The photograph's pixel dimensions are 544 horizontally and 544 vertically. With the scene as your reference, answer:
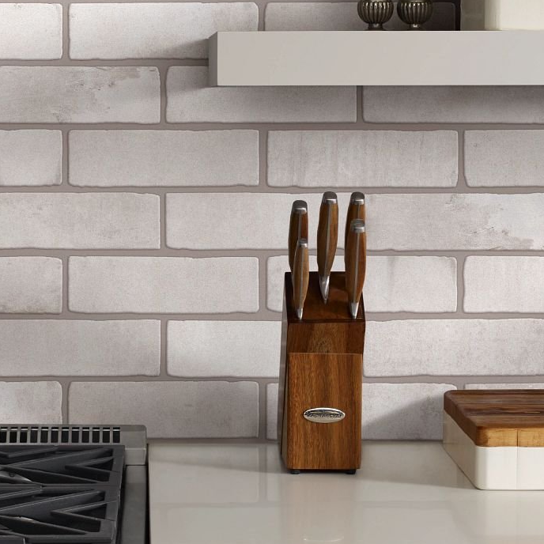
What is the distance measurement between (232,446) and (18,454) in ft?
1.03

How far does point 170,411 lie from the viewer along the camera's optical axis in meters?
2.08

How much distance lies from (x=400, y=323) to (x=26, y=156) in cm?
63

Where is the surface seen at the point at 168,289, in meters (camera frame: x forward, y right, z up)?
(2.07, -0.16, -0.03)

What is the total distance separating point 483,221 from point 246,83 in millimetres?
485

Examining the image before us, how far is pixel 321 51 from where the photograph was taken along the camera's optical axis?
1.76m

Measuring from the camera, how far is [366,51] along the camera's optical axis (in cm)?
176

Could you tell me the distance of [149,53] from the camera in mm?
2034

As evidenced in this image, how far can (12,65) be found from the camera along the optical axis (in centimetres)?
204

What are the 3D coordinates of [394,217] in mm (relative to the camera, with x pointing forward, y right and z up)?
(2046, 191, 85)

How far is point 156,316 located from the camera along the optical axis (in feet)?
6.80

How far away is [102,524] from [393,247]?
710 millimetres

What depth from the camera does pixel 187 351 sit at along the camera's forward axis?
6.80 feet

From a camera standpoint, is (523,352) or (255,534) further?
(523,352)

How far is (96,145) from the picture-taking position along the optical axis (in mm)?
2050

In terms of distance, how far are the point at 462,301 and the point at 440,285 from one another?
4 centimetres

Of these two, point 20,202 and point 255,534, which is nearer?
point 255,534

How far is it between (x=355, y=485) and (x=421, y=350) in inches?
14.3

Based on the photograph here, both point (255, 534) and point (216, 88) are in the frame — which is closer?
point (255, 534)

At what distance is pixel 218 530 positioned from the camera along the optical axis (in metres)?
1.55

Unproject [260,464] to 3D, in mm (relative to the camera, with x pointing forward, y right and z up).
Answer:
(1883, -15, -270)
